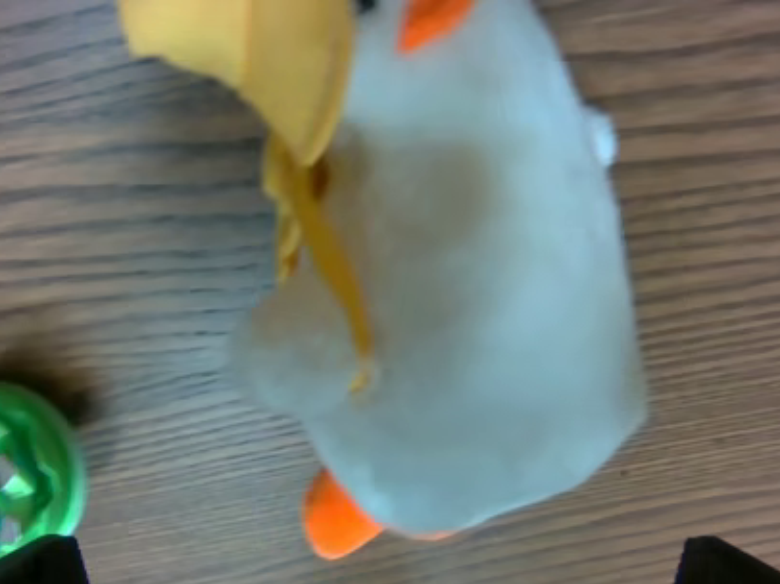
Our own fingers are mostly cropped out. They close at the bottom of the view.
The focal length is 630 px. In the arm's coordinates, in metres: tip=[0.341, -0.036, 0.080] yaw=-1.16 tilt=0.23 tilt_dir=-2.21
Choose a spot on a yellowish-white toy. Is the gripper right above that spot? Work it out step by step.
Yellowish-white toy: pixel (437, 342)
Spot straight below the gripper: (356, 479)
Offset right in the image ~ 0.013 m
Offset up in the image ~ 0.025 m
Image right, in the arm's axes = (cos(yaw), sin(yaw)) = (cos(-1.16), sin(-1.16)) = (0.399, -0.917)
Image up, in the arm's axes = (-sin(yaw), cos(yaw)) = (0.917, 0.399)
Move = offset right * image right + offset up * image up = 0.013 * (0.399, -0.917) + 0.025 * (0.917, 0.399) = (0.028, -0.002) m
Target = tip + move = (0.341, -0.036) + (0.028, -0.002) = (0.369, -0.038) m
Length of the move = sqrt(0.028**2 + (-0.002)**2) = 0.028 m
Lined up (within 0.02 m)? 0.028 >= 0.02, so no
